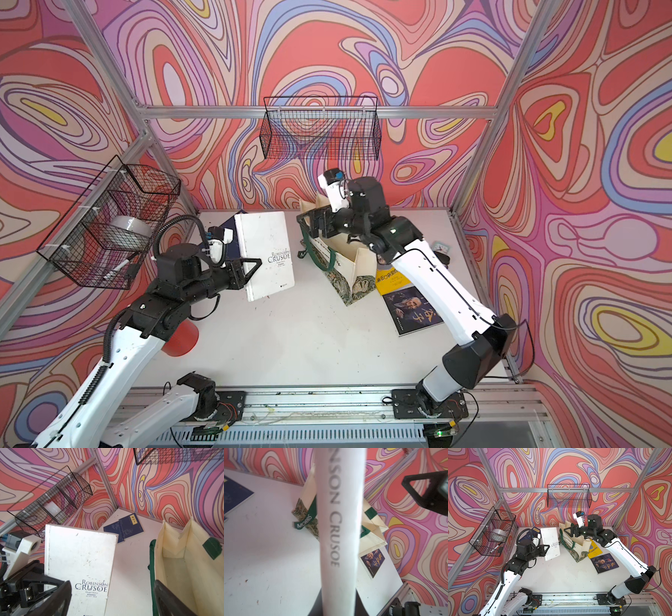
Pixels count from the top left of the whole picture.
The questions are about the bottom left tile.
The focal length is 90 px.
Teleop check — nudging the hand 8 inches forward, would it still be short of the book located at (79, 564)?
no
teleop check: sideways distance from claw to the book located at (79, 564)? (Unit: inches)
left 3.2 inches
